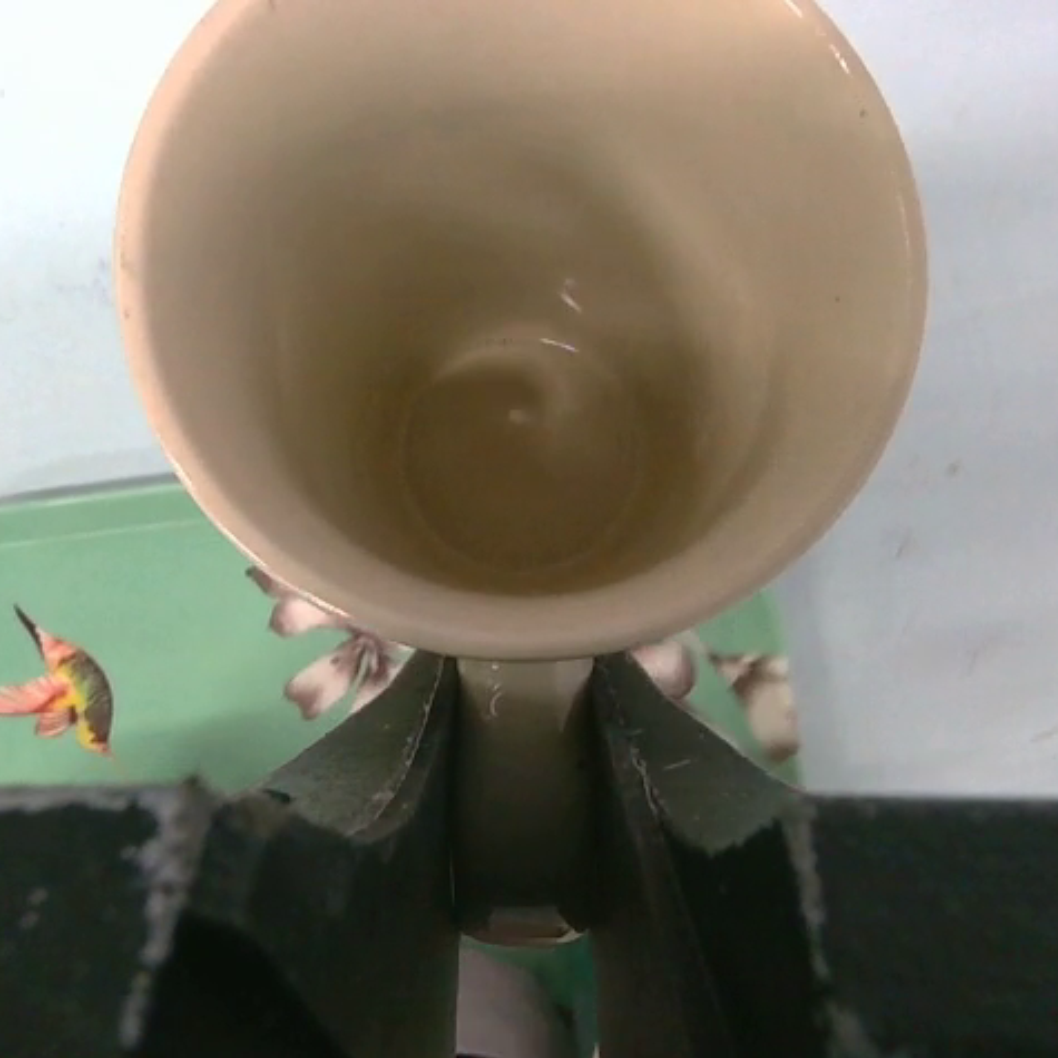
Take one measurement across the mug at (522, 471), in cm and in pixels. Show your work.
Physical span ~ 7.1 cm
Edge pixels: (177, 471), (867, 471)
Span in the image = 867 - 177 = 690 px
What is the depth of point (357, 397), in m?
0.145
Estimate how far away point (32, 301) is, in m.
0.314
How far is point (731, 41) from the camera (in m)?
0.105
